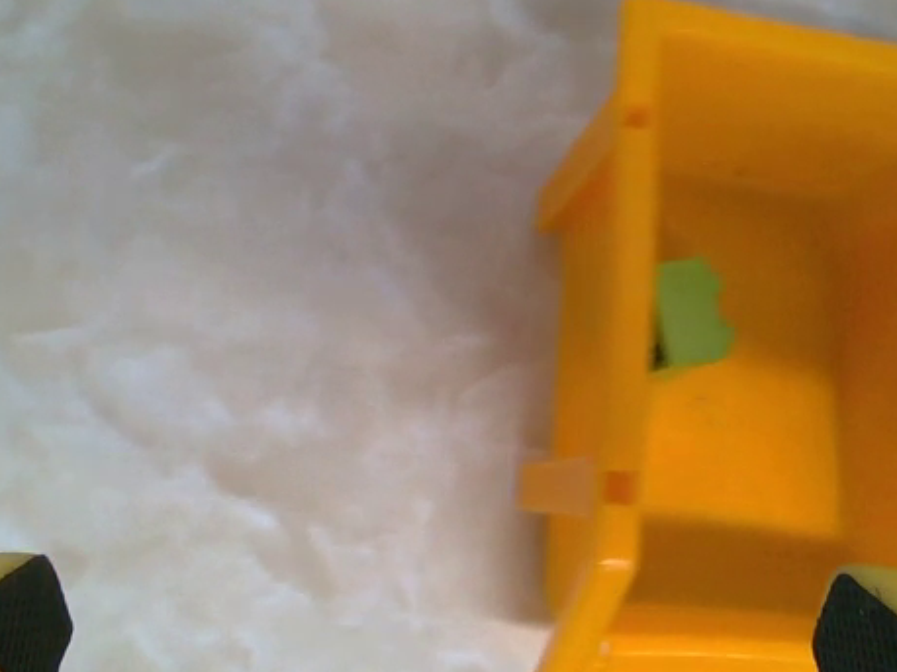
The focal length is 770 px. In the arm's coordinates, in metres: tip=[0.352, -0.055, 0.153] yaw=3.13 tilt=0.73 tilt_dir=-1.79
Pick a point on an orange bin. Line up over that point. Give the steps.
Orange bin: pixel (868, 192)
Going straight down, the gripper lands at: (350, 551)
Error right in the image ≈ 0.166 m
Error up in the image ≈ 0.116 m
Image right, in the arm's axes = (cos(yaw), sin(yaw)) = (cos(3.13), sin(3.13)) = (-1.000, 0.012)
Image up, in the arm's axes = (-sin(yaw), cos(yaw)) = (-0.012, -1.000)
Move = error right * image right + error up * image up = 0.166 * (-1.000, 0.012) + 0.116 * (-0.012, -1.000) = (-0.167, -0.114) m
Target = tip + move = (0.352, -0.055) + (-0.167, -0.114) = (0.185, -0.169) m
Length of the move = sqrt((-0.167)^2 + (-0.114)^2) = 0.202 m
Lined up before moving (within 0.02 m)? 0.202 >= 0.02, so no
